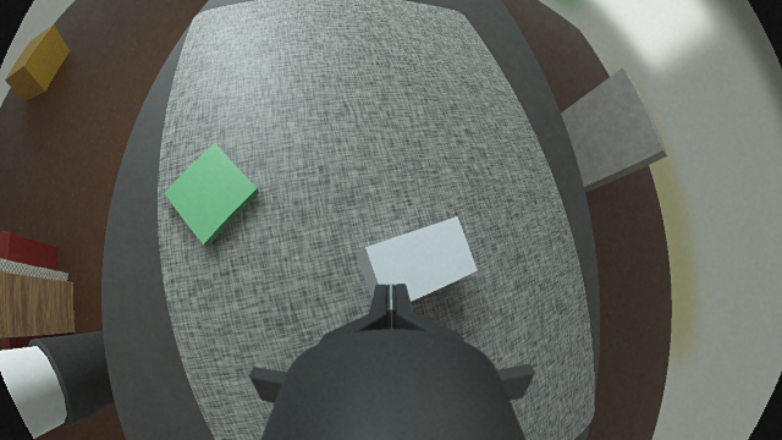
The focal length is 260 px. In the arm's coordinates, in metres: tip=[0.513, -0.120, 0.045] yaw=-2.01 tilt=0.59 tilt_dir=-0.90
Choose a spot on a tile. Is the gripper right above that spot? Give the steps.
Tile: pixel (210, 193)
Where the gripper would land: (387, 300)
Offset right in the picture: about -0.122 m
Offset up in the picture: about 0.067 m
Picture right, in the arm's axes = (cos(yaw), sin(yaw)) = (cos(-2.01), sin(-2.01)) = (-0.425, -0.905)
Picture up, in the arm's axes = (-sin(yaw), cos(yaw)) = (0.905, -0.425)
Move = offset right * picture right + offset up * picture up = -0.122 * (-0.425, -0.905) + 0.067 * (0.905, -0.425) = (0.112, 0.082) m
Goal = tip + move = (0.513, -0.120) + (0.112, 0.082) = (0.625, -0.038) m
Length of the move = sqrt(0.112^2 + 0.082^2) = 0.139 m
Lined up (within 0.02 m)? 0.139 >= 0.02, so no
